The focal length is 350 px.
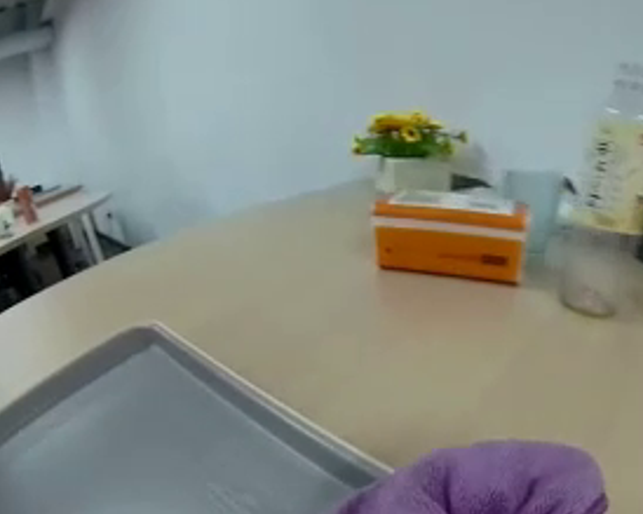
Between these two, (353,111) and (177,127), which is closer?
(353,111)

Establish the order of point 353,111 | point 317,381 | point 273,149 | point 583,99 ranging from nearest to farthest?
1. point 317,381
2. point 583,99
3. point 353,111
4. point 273,149

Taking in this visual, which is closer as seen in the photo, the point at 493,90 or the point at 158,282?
the point at 158,282

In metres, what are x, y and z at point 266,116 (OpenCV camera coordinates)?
(-0.193, -0.471, 1.252)

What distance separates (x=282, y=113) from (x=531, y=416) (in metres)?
1.186

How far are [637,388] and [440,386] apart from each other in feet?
0.476

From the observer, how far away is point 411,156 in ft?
2.394

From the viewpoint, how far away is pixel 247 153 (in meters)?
1.394

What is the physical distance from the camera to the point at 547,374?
0.648 ft

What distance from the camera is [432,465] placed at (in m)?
0.087

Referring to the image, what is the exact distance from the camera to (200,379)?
224 mm

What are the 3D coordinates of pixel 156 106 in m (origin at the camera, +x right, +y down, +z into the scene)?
(-0.868, -0.795, 1.902)

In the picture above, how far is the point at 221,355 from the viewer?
0.906 feet

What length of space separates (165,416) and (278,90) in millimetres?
1156

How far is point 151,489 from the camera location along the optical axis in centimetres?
15.1

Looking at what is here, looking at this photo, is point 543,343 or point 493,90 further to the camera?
point 493,90

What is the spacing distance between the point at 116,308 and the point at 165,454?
272 millimetres

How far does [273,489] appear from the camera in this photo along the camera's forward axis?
0.140 m

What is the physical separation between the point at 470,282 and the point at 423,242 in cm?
6.4

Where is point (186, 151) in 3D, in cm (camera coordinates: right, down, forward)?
(-64.2, -51.0, 177.7)

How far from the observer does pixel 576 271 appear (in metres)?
0.266

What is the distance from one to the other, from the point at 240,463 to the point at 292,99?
1140 mm

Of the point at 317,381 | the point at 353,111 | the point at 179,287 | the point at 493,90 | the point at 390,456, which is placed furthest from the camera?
the point at 353,111
